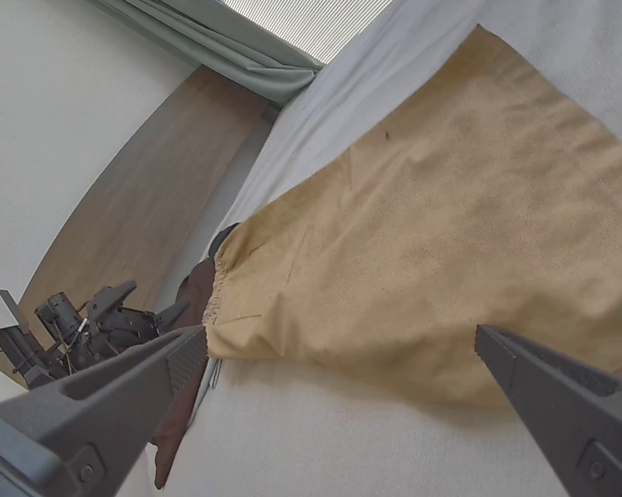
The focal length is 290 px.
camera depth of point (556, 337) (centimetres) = 7.8
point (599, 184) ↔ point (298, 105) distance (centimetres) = 104.7
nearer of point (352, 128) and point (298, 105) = point (352, 128)
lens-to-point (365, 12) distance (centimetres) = 89.2
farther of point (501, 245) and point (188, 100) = point (188, 100)
